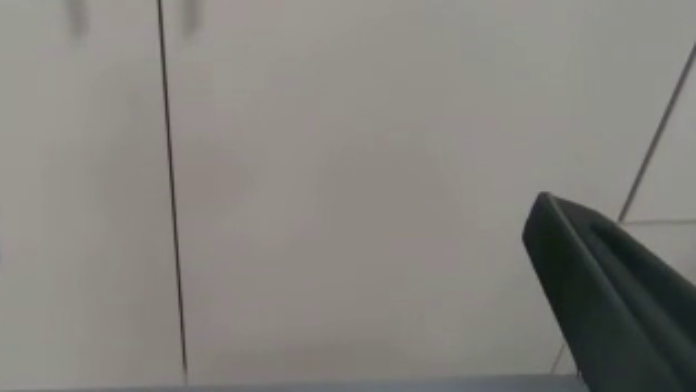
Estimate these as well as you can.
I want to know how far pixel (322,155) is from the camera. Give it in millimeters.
597
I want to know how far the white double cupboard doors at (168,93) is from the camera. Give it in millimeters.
536
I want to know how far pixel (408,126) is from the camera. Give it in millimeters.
596
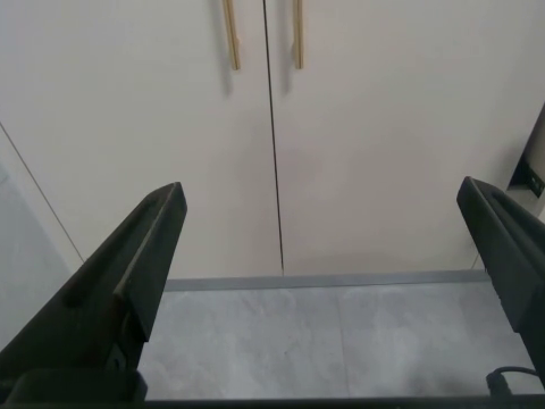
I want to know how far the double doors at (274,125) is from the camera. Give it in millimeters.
546
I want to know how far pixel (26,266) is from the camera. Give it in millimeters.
652
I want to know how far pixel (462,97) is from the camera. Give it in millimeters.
509
